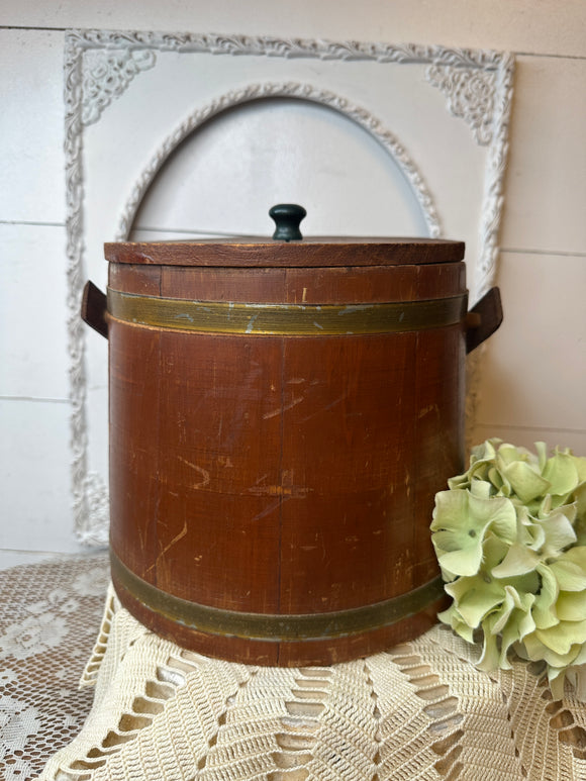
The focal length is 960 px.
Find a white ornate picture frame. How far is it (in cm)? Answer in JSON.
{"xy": [234, 75], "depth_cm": 87.3}
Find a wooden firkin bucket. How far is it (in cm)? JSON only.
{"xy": [284, 438], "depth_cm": 59.0}
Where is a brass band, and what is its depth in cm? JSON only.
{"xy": [284, 315], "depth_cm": 57.9}
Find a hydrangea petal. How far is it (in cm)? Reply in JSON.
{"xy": [546, 599], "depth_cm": 61.1}
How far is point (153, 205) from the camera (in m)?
0.915
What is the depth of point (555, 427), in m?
0.965
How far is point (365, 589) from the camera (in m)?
0.617
